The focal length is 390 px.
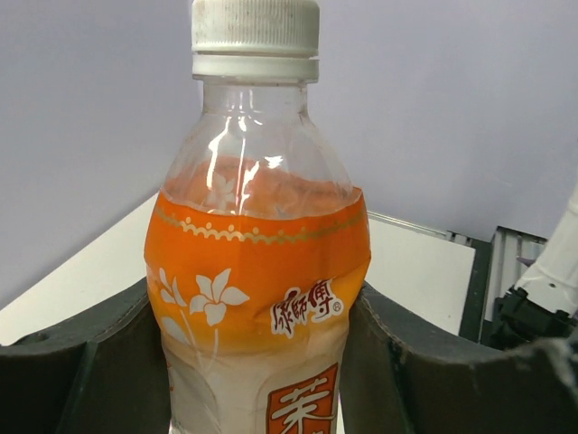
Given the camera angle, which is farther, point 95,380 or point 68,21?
point 68,21

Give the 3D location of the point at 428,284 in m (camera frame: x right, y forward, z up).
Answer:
(0.251, 0.711, -0.121)

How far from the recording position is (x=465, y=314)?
25.95 inches

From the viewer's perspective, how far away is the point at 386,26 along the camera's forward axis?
2.330 ft

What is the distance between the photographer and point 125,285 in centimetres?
69.7

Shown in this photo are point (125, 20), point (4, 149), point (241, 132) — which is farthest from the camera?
point (125, 20)

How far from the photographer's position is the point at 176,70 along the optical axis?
0.887 metres

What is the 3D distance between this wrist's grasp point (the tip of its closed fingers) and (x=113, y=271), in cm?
66.4

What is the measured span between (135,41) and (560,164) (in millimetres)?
822

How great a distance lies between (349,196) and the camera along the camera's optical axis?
0.313ft

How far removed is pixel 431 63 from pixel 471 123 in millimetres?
132

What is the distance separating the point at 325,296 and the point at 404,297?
2.104ft

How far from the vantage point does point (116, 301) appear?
9.6cm

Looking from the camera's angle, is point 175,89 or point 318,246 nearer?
point 318,246

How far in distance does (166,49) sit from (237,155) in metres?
0.870

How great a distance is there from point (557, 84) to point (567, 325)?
0.391 meters

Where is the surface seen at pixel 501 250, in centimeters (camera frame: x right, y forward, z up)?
(41.6, 77.7, -6.6)

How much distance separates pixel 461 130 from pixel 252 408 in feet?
2.501

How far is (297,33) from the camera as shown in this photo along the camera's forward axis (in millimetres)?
83

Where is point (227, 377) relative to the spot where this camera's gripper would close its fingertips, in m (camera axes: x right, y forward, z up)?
(-0.003, -0.061, -0.018)

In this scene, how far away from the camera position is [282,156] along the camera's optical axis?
86 millimetres

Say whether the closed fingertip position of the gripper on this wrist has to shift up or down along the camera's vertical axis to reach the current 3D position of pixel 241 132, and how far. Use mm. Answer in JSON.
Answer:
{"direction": "up", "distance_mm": 37}

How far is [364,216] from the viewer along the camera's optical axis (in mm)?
100

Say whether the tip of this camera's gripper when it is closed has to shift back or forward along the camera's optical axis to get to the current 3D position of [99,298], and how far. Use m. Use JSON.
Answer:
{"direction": "forward", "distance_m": 0.521}

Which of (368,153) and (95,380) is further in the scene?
(368,153)

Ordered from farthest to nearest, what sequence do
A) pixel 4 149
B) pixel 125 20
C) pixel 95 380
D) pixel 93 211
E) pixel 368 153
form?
1. pixel 368 153
2. pixel 93 211
3. pixel 125 20
4. pixel 4 149
5. pixel 95 380

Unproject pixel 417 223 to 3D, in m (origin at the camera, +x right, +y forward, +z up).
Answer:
(0.287, 0.885, -0.015)
